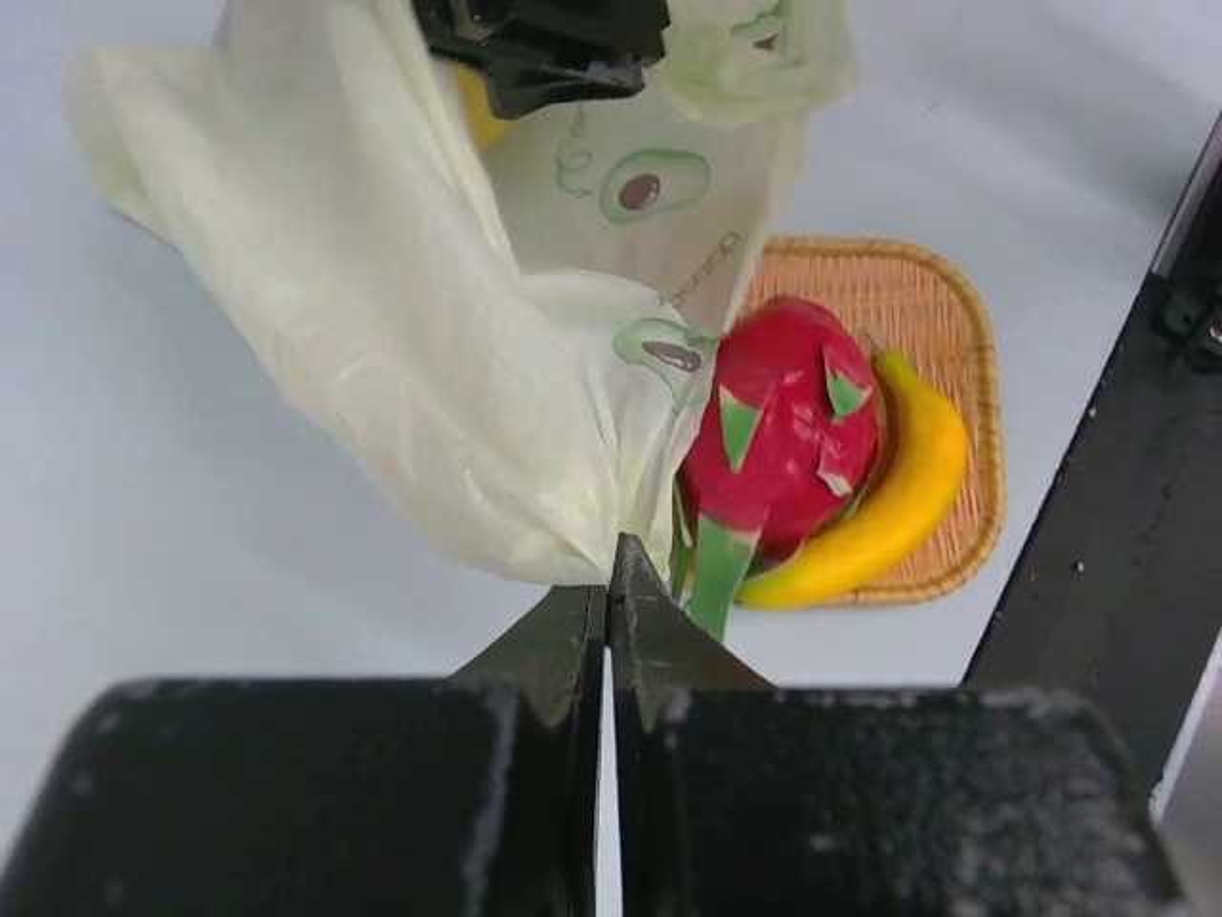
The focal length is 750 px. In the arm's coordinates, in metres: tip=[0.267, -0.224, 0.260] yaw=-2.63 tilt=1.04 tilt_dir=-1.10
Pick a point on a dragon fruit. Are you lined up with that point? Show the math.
Dragon fruit: at (791, 428)
Going straight down, the gripper lands at: (580, 573)
Offset right in the image ~ 0.087 m
Offset up in the image ~ 0.058 m
Image right, in the arm's axes = (cos(yaw), sin(yaw)) = (cos(-2.63), sin(-2.63)) = (-0.872, -0.490)
Image up, in the arm's axes = (-sin(yaw), cos(yaw)) = (0.490, -0.872)
Move = offset right * image right + offset up * image up = 0.087 * (-0.872, -0.490) + 0.058 * (0.490, -0.872) = (-0.047, -0.093) m
Target = tip + move = (0.267, -0.224) + (-0.047, -0.093) = (0.220, -0.317) m
Length of the move = sqrt((-0.047)**2 + (-0.093)**2) = 0.104 m
Lined up (within 0.02 m)? 0.104 >= 0.02, so no
